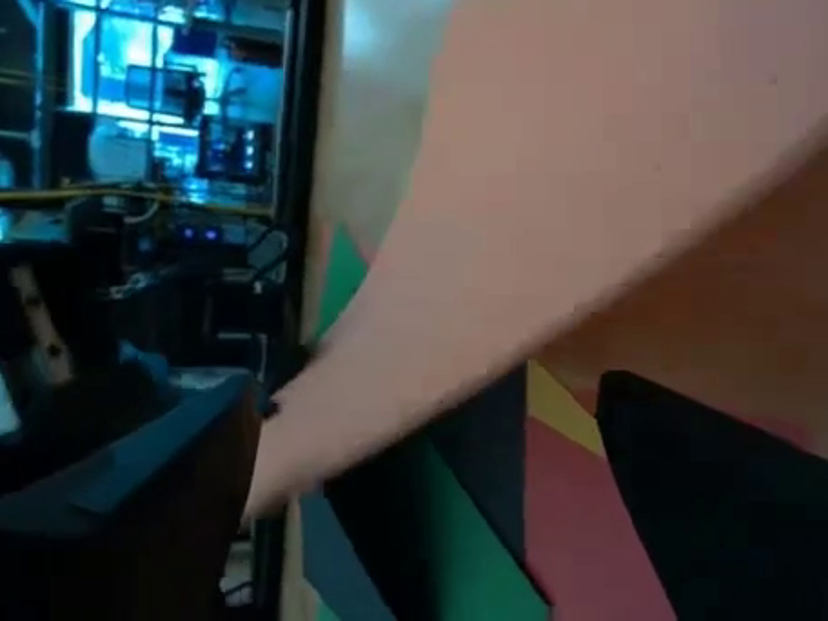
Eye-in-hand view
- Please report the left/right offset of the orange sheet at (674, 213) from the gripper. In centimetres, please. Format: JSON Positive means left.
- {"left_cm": -8.5}
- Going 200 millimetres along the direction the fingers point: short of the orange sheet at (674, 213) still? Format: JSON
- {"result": false}
